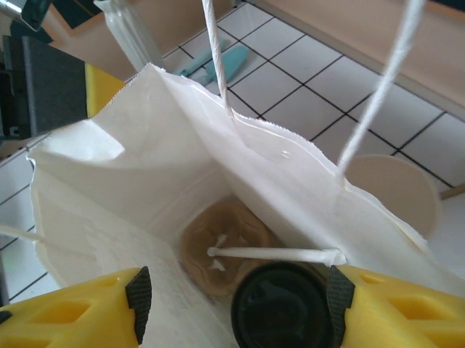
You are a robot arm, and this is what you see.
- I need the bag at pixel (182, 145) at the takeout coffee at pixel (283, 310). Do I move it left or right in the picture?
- right
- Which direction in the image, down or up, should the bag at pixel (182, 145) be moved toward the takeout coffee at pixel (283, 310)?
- down
